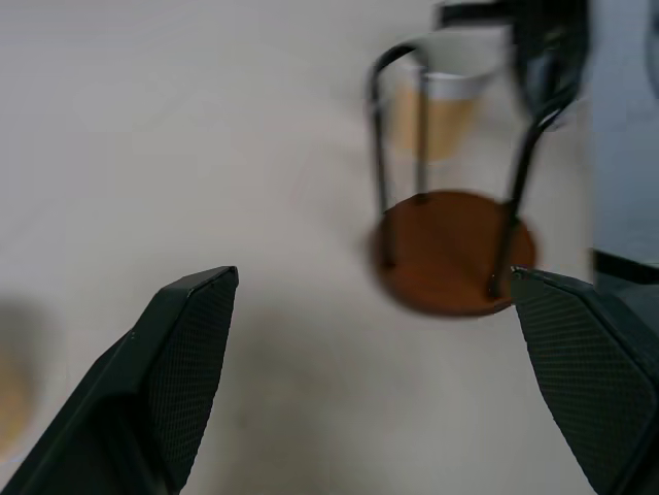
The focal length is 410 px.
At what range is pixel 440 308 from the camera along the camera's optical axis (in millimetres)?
247

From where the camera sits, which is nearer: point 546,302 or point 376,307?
point 546,302

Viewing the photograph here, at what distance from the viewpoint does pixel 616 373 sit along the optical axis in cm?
6.5

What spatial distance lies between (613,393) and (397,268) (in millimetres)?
202

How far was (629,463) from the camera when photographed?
62 millimetres

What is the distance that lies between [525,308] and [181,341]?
77 millimetres

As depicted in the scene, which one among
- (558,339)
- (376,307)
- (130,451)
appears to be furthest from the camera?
(376,307)

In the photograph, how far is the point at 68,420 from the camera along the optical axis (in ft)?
0.183

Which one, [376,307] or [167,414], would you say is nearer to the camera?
[167,414]

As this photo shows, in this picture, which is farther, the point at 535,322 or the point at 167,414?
the point at 535,322

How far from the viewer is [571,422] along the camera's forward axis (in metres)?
0.077

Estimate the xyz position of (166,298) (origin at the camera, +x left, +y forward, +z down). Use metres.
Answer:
(0.030, 0.075, 0.009)

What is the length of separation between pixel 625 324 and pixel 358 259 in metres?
0.217

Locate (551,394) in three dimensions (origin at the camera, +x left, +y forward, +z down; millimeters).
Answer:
(-47, 85, 31)

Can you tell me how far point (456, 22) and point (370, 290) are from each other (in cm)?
16.4

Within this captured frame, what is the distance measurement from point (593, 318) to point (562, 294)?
1.0 centimetres

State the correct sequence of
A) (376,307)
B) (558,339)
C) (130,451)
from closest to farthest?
1. (130,451)
2. (558,339)
3. (376,307)

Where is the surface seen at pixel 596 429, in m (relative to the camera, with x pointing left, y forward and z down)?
(-0.046, 0.070, 0.031)

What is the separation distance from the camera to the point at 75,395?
0.194ft

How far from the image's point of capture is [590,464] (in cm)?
7.1

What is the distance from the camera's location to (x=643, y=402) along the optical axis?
6.1 cm

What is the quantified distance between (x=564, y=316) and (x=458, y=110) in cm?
25.8

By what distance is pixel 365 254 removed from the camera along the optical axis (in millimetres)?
285
